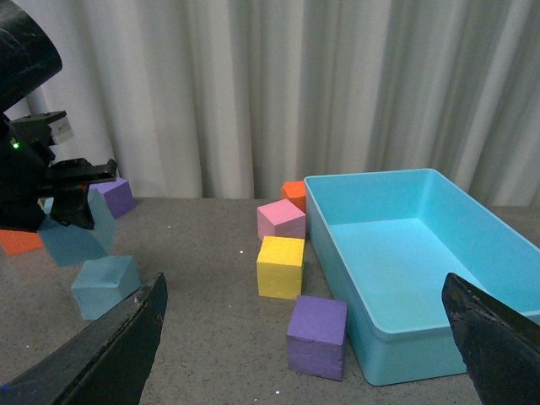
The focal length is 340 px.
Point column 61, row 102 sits 60.4 centimetres from the camera.
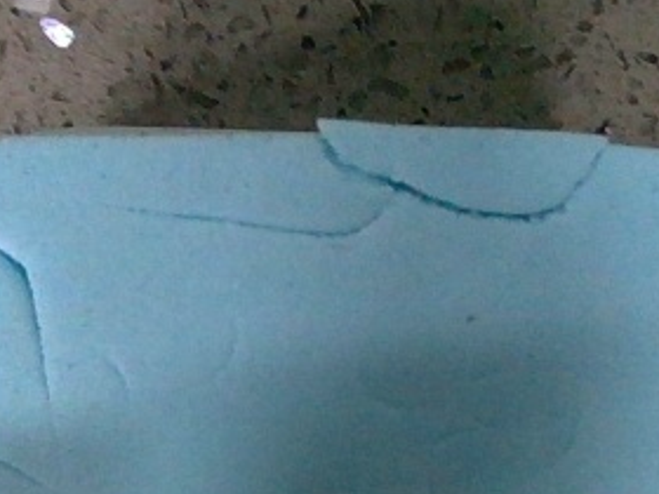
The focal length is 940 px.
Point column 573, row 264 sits 6.4 centimetres from the camera.
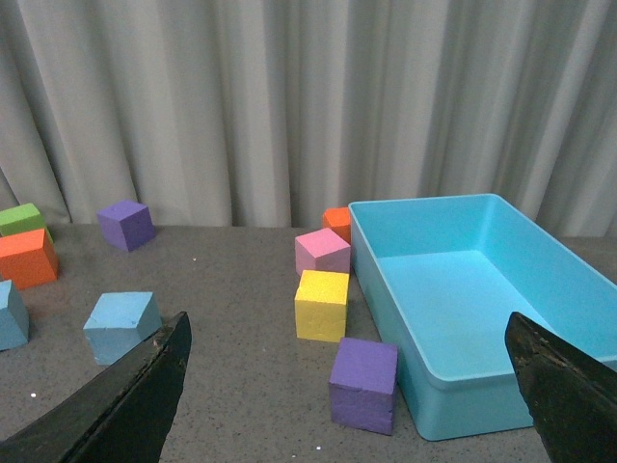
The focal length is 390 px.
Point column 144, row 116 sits 63.9 centimetres from the camera.
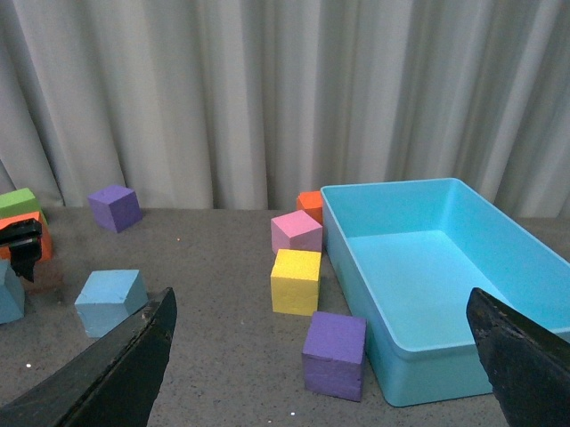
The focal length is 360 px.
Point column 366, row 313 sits 38.9 centimetres from the camera.
